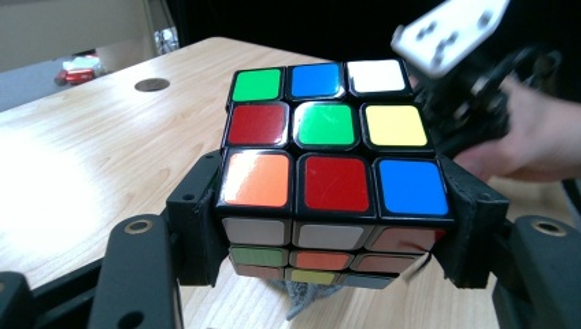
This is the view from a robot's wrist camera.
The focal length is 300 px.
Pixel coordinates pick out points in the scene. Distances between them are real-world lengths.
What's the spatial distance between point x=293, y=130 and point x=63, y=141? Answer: 33.3 cm
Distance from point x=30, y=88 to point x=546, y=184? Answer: 221.7 cm
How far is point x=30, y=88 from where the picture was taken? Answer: 164.4 cm
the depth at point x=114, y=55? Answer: 177.4 cm
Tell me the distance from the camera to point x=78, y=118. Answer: 35.3 cm
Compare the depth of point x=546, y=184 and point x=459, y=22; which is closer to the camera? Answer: point x=459, y=22
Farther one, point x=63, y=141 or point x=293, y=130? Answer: point x=63, y=141
